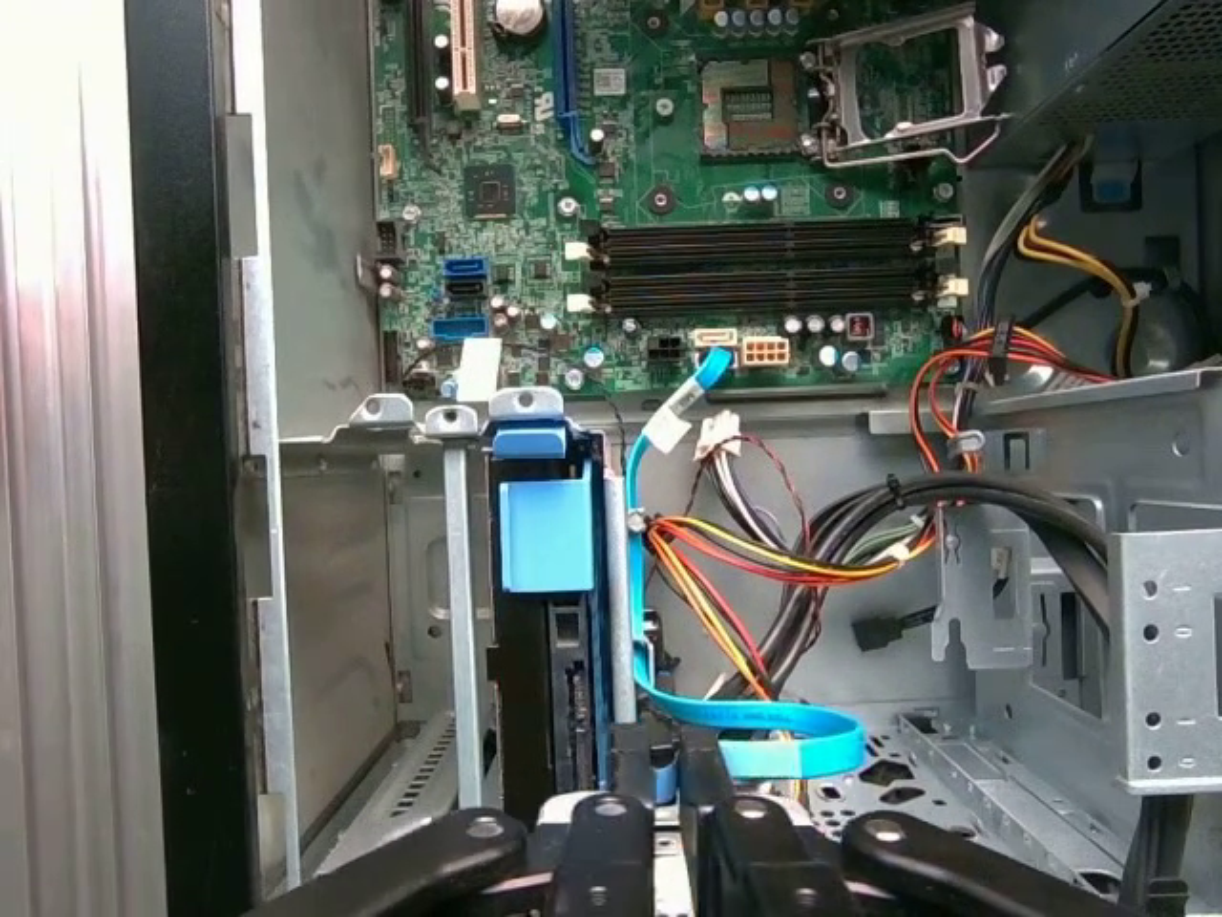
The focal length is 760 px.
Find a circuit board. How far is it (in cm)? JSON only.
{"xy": [652, 119], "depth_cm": 31.4}
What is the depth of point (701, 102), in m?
0.313
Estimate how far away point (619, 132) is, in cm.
31.4
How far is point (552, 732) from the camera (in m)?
0.181
